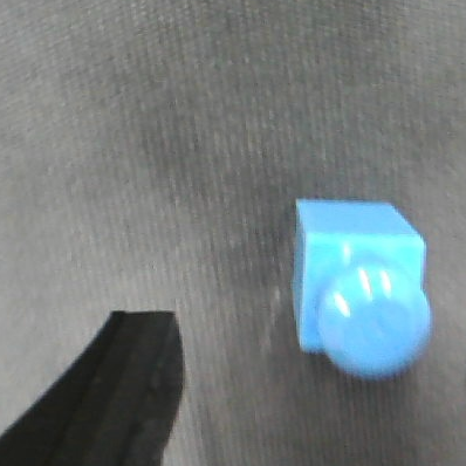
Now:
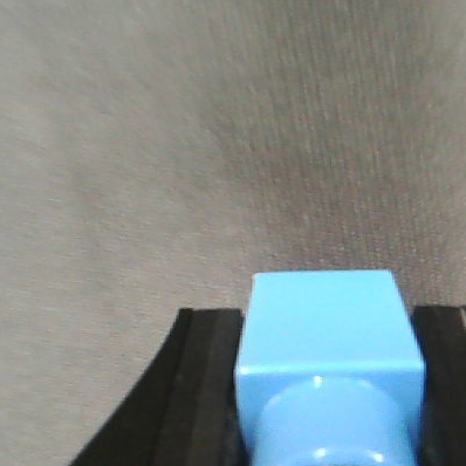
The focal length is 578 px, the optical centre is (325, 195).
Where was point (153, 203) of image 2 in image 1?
[153, 208]
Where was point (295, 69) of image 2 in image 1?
[315, 73]
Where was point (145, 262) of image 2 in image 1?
[141, 270]
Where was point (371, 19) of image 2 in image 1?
[400, 25]
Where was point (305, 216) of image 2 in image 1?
hidden
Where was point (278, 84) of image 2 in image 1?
[295, 88]
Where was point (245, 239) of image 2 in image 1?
[250, 249]
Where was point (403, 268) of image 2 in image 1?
hidden
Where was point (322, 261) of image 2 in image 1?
hidden
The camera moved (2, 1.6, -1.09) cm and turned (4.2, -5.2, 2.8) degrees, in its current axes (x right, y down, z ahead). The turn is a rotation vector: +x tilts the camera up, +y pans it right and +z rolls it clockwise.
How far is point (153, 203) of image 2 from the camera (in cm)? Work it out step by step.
Same point in image 1: (153, 208)
Lens distortion: small
With the camera's turn undone = (153, 208) rotated by (-4.2, 5.2, -2.8) degrees = (210, 257)
Shift in x = 210 − 153 = 57 px
Pixels from centre = 210 − 325 = -115 px
Depth = (focal length × move right − pixels from centre × move ahead) / shift = (578 × 2 − (-115) × (-1.09)) / 57 = (1156 − 125.35) / 57 = 1030.65 / 57 = 18.1 cm
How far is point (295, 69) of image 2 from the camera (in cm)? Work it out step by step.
Same point in image 1: (315, 73)
Lens distortion: small
With the camera's turn undone = (315, 73) rotated by (-4.2, 5.2, -2.8) degrees = (362, 116)
Shift in x = 362 − 295 = 67 px
Pixels from centre = 362 − 325 = 37 px
Depth = (focal length × move right − pixels from centre × move ahead) / shift = (578 × 2 − 37 × (-1.09)) / 67 = (1156 − (-40.33)) / 67 = 1196.33 / 67 = 17.9 cm
